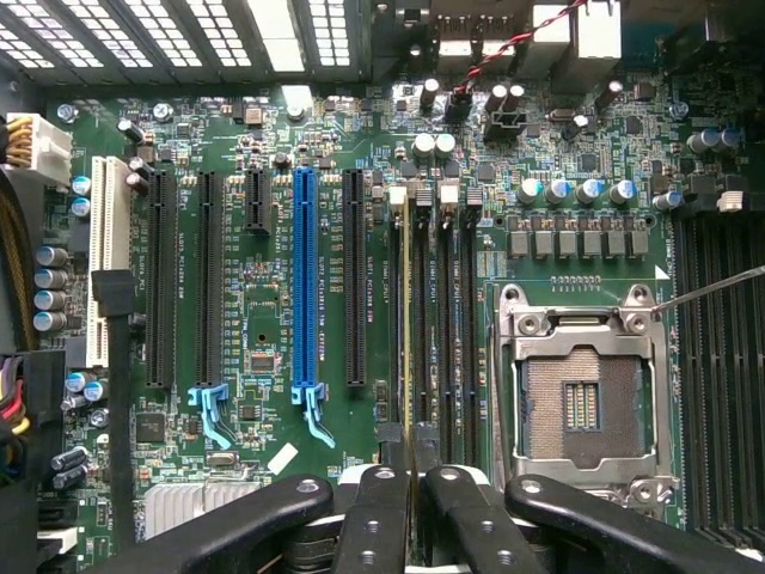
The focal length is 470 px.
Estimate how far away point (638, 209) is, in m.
0.209
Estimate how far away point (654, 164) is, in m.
0.211
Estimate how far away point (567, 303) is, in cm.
20.6
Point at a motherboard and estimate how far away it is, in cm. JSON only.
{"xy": [251, 299], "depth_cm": 20.5}
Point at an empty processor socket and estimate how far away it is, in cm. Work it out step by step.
Location: (582, 400)
Opposite edges: (511, 404), (669, 391)
Apparent span = sqrt((669 - 511)**2 + (404 - 391)**2) = 159 px
Real span ~ 7.0 cm
Distance from the camera = focal length * real span / apparent span = 470 * 7.0 / 159 = 20.7 cm
